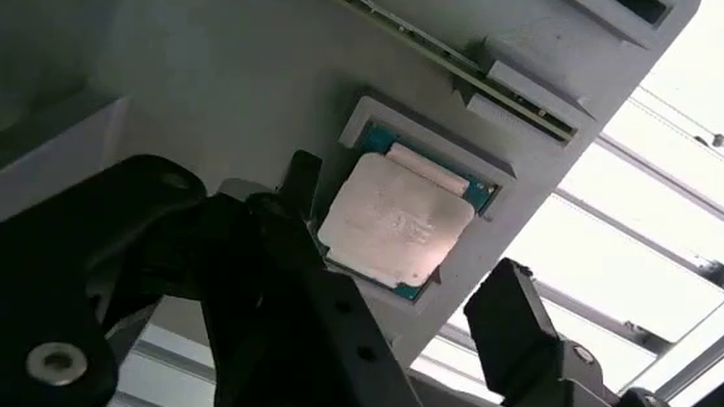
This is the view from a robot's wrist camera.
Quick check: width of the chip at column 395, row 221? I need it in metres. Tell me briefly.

In reality, the chip at column 395, row 221 is 0.043 metres wide.

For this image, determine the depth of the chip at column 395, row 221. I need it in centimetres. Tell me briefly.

The z-distance from the camera to the chip at column 395, row 221 is 17.3 centimetres.

